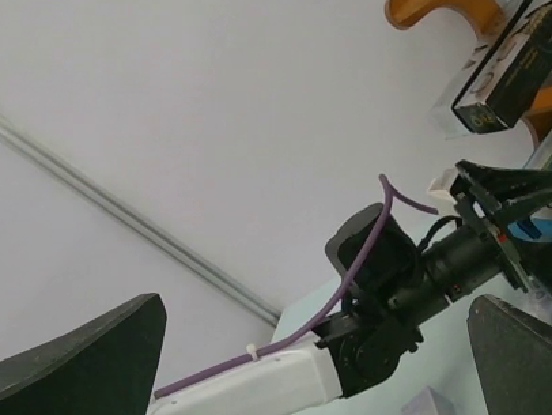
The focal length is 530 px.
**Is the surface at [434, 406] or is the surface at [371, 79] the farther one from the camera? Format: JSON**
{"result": "surface at [371, 79]"}

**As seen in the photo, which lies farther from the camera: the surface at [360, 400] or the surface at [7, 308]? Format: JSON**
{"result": "surface at [7, 308]"}

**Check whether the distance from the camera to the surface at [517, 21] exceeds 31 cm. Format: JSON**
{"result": true}

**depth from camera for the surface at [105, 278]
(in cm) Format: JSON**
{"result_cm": 106.5}

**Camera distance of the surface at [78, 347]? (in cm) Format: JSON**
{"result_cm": 10.1}

